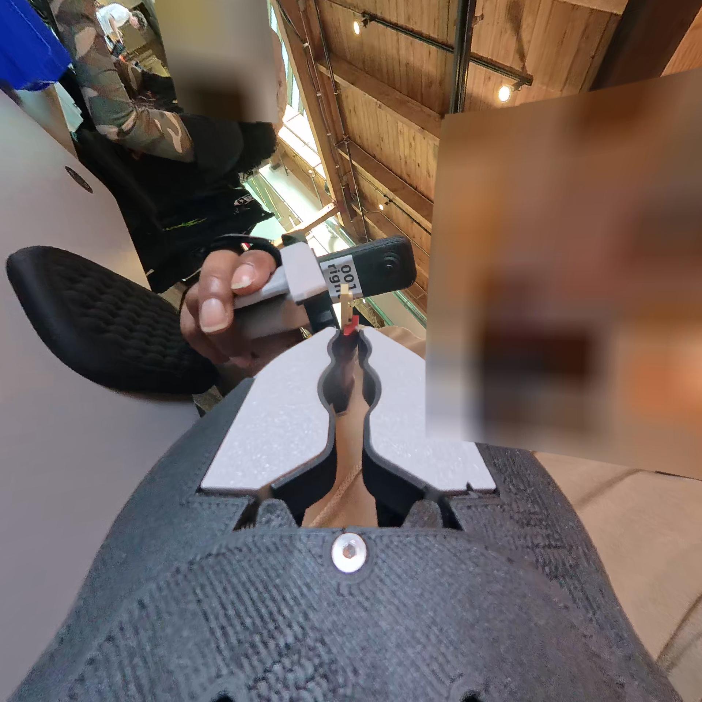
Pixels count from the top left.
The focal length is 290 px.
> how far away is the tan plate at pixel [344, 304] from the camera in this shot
Roughly 12.4 cm.
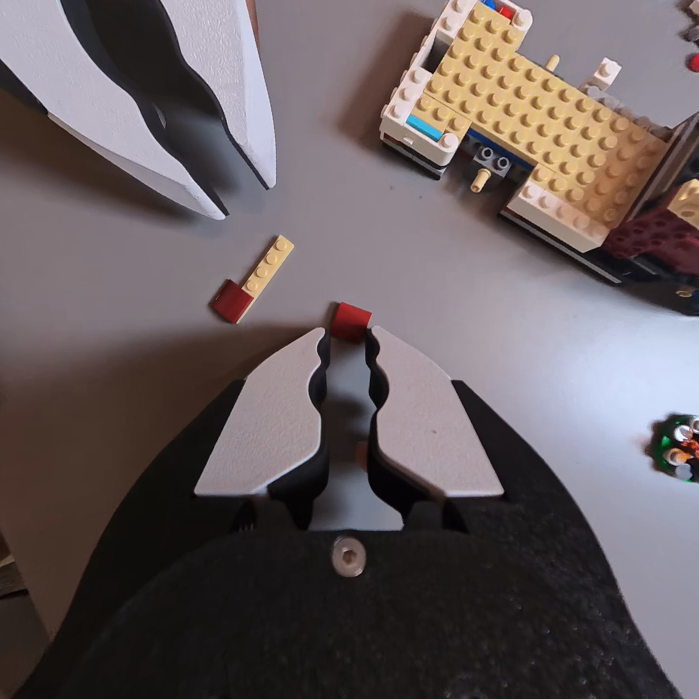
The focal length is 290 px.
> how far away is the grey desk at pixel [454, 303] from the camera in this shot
Roughly 14.5 cm.
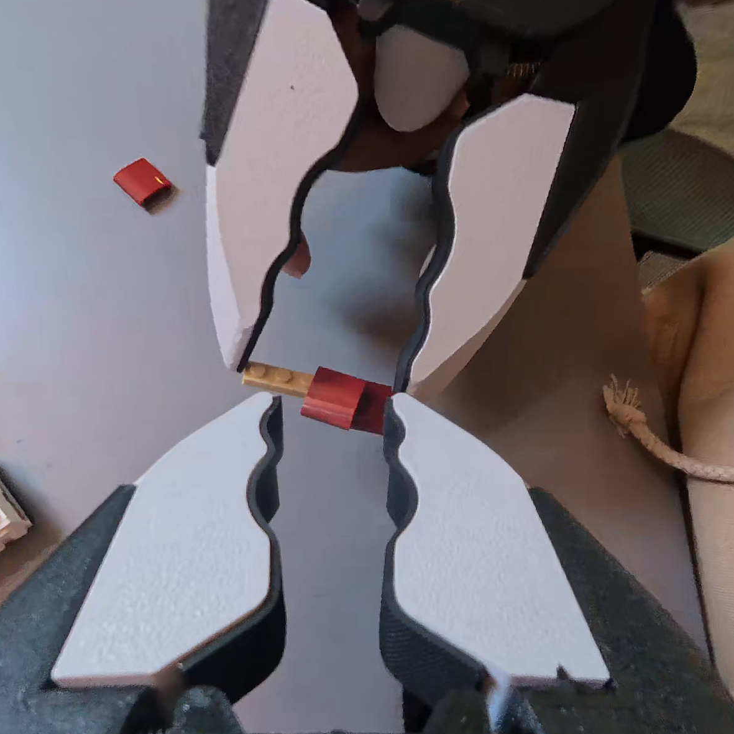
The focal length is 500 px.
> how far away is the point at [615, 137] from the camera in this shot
Roughly 13.7 cm.
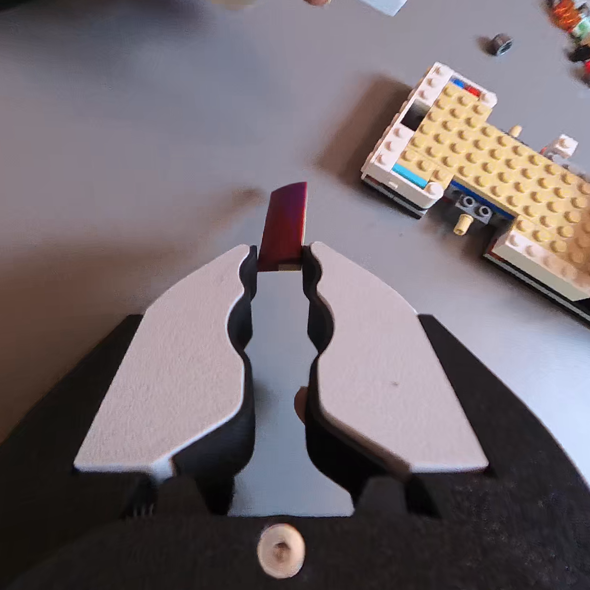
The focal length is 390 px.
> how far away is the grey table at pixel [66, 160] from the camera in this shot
Roughly 17.4 cm.
